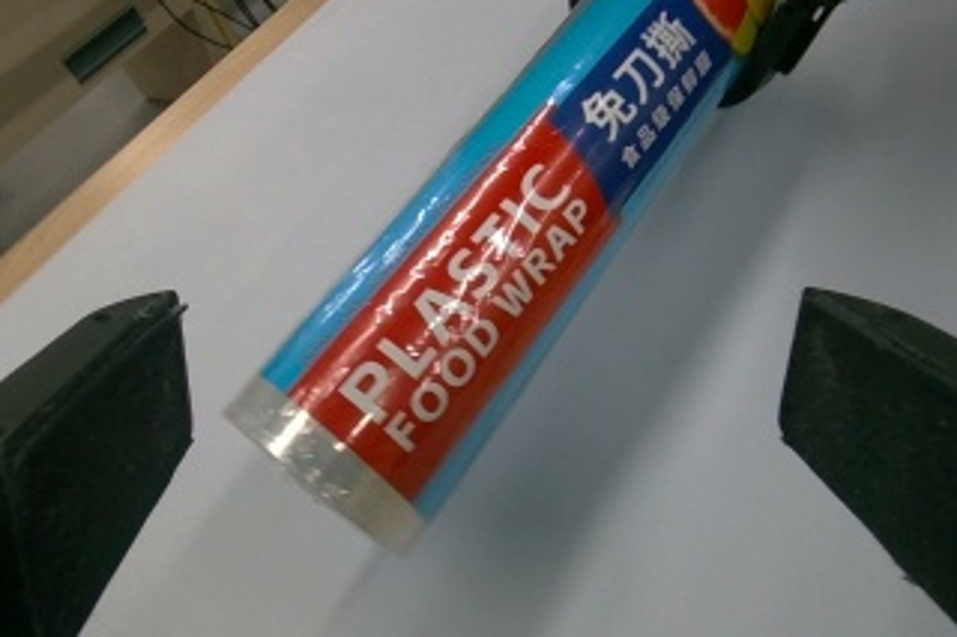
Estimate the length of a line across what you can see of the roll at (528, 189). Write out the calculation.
True span ≈ 5.3 cm
Edge pixels: (467, 136), (609, 259)
Apparent span = √((609 - 467)² + (259 - 136)²) = 188 px
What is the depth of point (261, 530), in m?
0.24
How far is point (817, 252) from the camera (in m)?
0.24
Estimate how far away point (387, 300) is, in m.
0.16
